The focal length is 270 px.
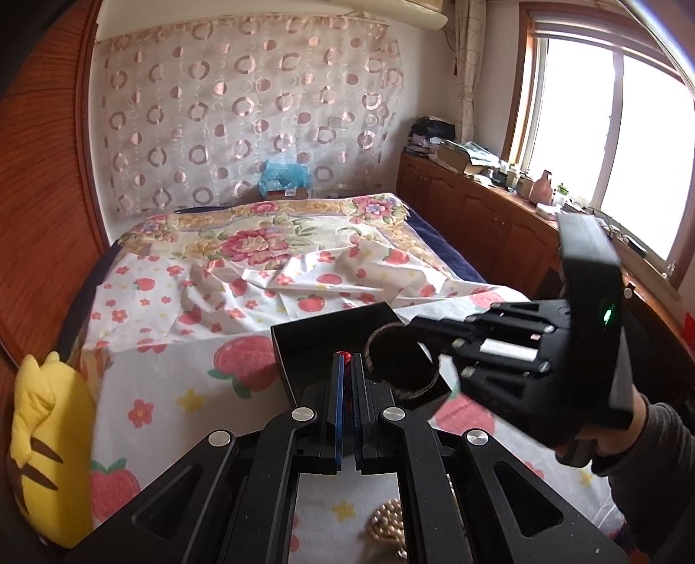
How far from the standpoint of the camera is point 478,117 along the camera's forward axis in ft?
5.19

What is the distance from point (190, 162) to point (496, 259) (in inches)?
83.05

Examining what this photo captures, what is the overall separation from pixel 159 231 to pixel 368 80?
5.674ft

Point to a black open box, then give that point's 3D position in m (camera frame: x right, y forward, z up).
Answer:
[304,343], at (-0.044, 0.269, -0.049)

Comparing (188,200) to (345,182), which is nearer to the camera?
(188,200)

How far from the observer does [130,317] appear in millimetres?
551

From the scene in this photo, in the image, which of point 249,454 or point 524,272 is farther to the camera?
point 524,272

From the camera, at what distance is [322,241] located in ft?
3.44

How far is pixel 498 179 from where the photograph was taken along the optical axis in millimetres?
1490

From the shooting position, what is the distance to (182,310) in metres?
0.67

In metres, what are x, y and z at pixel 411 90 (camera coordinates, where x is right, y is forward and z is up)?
(0.515, 1.645, 1.662)

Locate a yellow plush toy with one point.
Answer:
(48, 456)

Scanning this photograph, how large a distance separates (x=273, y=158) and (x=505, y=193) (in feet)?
5.24

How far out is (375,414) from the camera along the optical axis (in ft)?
0.27

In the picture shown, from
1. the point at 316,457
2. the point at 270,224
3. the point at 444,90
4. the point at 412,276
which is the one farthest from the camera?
the point at 444,90

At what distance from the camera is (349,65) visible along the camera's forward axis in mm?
1397

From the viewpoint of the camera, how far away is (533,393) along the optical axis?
112mm

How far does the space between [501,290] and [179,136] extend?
2000 mm

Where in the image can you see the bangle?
(402, 362)

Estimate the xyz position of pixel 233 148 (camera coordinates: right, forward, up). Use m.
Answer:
(-0.799, 1.550, 1.032)
